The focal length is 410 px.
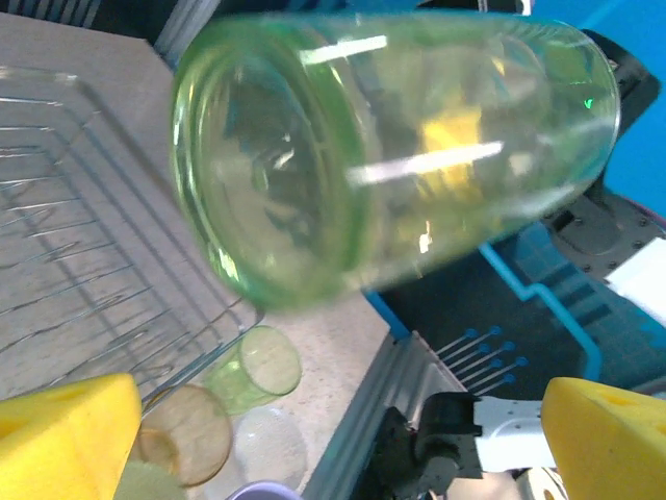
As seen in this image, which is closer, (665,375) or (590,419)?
(590,419)

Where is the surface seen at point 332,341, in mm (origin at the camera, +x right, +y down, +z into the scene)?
(-1, 135, 599)

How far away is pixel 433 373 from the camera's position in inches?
29.13

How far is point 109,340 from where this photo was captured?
0.376 m

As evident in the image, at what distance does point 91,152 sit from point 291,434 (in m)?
0.416

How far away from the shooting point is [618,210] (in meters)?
0.296

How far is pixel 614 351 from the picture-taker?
25.12 inches

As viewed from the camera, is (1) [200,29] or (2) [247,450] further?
(1) [200,29]

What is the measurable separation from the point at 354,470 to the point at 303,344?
166 mm

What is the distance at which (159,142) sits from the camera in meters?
0.600

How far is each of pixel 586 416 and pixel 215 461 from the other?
30.3 centimetres

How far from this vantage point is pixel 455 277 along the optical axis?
2.387 feet

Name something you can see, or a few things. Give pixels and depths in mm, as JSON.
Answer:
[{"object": "amber cup", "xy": [187, 433], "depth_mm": 356}]

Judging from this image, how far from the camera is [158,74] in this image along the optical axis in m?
0.707

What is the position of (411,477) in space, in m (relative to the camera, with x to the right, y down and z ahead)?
(0.088, 0.256, 0.452)

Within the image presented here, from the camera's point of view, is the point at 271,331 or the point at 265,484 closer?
the point at 265,484

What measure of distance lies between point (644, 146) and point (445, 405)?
1.294 feet

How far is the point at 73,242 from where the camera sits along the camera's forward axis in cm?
41.0
